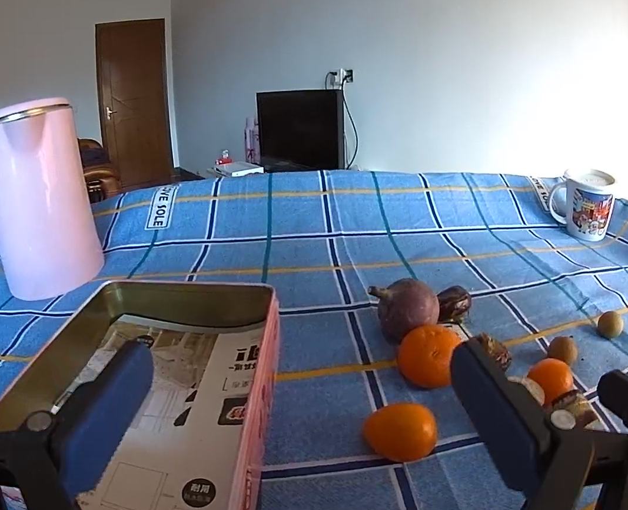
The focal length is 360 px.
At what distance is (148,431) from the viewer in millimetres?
186

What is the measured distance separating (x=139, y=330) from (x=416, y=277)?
0.273 metres

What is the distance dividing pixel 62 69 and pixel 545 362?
4.541m

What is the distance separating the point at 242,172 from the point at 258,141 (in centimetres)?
23.6

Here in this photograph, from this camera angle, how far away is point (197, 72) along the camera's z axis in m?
3.197

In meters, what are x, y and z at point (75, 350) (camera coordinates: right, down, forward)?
(-0.176, 0.073, 0.218)

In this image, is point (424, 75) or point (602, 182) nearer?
point (602, 182)

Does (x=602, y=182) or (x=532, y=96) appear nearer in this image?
(x=602, y=182)

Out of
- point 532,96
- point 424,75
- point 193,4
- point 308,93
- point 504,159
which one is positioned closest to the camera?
point 532,96

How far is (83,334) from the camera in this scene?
23.1 centimetres

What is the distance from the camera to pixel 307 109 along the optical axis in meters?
1.775

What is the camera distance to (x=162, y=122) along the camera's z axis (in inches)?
156.41

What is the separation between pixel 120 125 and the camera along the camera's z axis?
3639 millimetres

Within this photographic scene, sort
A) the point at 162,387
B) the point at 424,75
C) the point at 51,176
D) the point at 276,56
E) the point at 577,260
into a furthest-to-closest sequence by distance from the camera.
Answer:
the point at 276,56, the point at 424,75, the point at 577,260, the point at 51,176, the point at 162,387

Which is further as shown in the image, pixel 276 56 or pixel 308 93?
pixel 276 56

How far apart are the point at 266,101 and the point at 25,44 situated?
3.194 meters

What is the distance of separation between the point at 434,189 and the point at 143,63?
4.344 metres

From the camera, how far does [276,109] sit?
6.556ft

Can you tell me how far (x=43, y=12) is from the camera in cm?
244.2

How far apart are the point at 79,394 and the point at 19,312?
33.5cm

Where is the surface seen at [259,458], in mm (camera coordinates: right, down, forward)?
(-27, 107, 166)

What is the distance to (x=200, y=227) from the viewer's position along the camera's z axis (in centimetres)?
45.8

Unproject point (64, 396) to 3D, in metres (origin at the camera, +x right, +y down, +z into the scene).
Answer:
(-0.177, 0.104, 0.198)
